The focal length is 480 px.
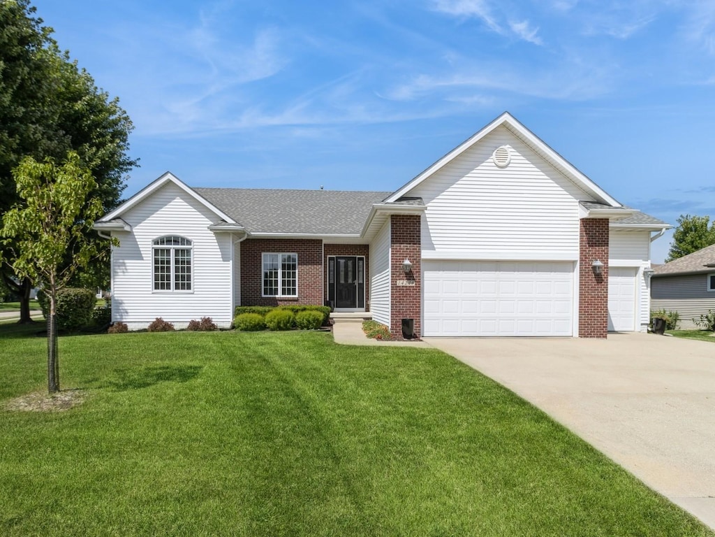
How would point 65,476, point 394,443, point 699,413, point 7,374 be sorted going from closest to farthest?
point 65,476
point 394,443
point 699,413
point 7,374

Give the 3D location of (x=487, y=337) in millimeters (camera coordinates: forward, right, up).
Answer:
(13750, 3698, -1964)

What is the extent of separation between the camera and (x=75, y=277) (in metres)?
21.6

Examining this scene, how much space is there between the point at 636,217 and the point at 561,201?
5.34 meters

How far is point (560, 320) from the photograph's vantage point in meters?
14.1

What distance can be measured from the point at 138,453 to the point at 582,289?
12537 mm

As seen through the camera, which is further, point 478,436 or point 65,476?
point 478,436

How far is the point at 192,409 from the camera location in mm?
6527

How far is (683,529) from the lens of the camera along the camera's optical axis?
364 centimetres

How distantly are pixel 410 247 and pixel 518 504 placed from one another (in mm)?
9647

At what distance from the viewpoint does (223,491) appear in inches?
166

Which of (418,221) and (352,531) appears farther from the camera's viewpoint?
(418,221)

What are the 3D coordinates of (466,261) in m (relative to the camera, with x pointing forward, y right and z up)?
(13.74, 3.12, 0.21)

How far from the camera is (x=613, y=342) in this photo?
13234 millimetres

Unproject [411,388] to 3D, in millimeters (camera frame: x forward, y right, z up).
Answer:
(7586, 852, -1886)

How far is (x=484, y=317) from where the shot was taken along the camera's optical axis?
13.8 meters

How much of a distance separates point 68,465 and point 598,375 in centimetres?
820

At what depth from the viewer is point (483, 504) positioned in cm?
404

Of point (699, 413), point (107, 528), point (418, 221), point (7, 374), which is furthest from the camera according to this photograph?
point (418, 221)

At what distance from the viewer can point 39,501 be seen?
4023 mm

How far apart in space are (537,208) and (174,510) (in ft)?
41.2

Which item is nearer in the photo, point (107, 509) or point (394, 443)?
point (107, 509)

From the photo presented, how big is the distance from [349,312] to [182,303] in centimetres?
677
